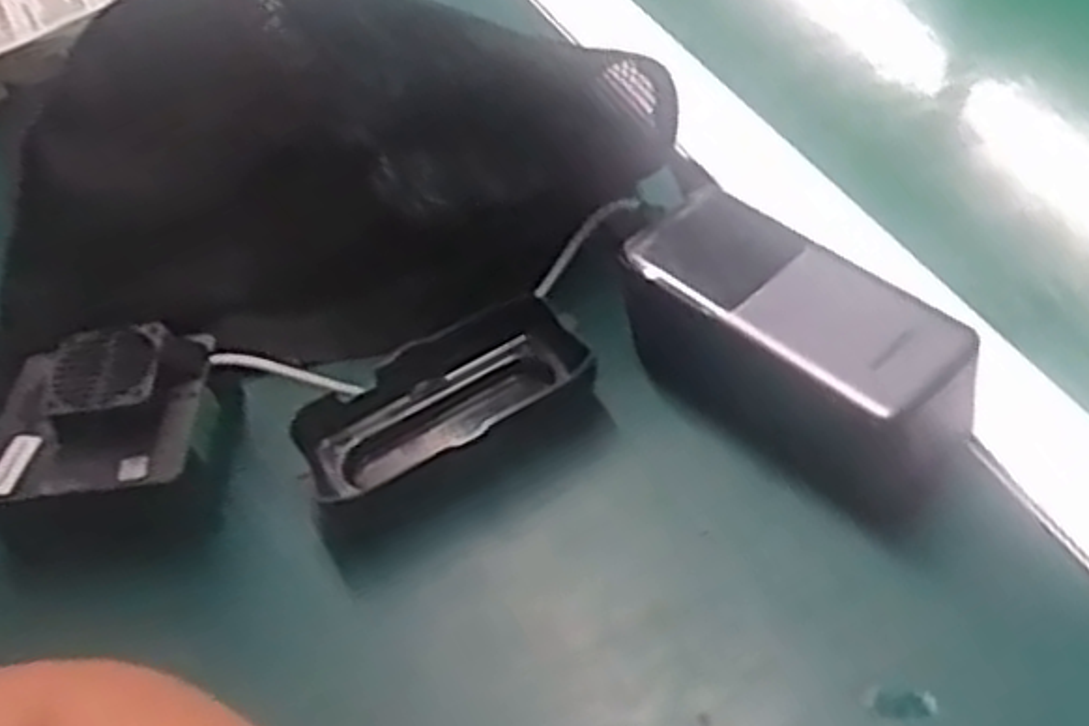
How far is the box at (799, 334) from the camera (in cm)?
46.2
